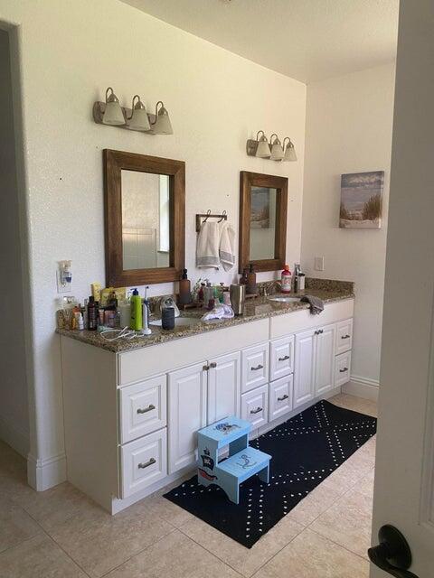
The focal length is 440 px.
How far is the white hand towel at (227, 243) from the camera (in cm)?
326.1
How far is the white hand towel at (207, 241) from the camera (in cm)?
314.3
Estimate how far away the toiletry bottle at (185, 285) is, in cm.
301.0
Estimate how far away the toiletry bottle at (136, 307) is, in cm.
241.8
